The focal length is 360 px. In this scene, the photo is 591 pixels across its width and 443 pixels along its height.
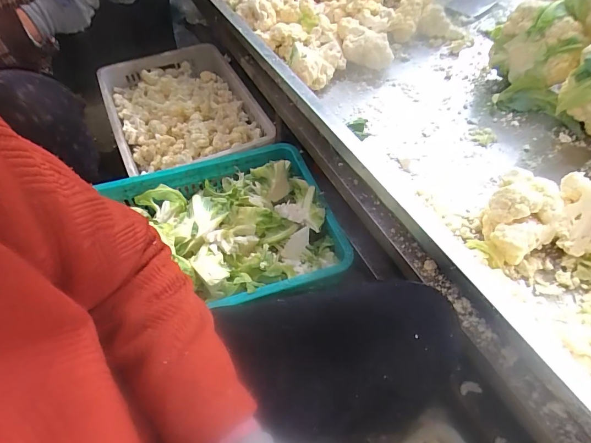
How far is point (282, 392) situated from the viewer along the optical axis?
0.343 metres

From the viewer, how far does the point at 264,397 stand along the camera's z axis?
341 mm

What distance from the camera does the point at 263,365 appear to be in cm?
35.7

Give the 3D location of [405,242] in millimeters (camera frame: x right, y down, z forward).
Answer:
(160, 31, 526)

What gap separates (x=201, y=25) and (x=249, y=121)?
51.2 cm

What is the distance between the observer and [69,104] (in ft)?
2.416

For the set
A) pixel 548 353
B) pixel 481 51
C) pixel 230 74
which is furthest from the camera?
pixel 230 74

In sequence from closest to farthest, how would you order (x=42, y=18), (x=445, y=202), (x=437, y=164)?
(x=445, y=202), (x=437, y=164), (x=42, y=18)

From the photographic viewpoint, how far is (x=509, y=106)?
0.756m

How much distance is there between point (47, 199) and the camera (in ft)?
0.664

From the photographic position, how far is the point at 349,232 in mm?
706

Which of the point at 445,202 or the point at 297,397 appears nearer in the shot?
the point at 297,397

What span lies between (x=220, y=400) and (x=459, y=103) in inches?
29.81

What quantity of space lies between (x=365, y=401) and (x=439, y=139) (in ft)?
1.727

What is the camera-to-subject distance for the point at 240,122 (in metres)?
0.985

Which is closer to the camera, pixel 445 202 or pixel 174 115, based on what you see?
pixel 445 202

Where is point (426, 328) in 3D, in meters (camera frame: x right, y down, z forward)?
(0.129, 0.105, 0.353)

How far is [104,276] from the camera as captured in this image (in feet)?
0.864

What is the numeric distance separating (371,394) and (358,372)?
0.026 m

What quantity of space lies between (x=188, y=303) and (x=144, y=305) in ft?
0.116

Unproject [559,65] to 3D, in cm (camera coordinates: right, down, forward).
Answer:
(51.4, -30.5, 70.1)

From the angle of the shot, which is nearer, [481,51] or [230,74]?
[481,51]

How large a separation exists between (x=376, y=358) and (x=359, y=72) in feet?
2.201
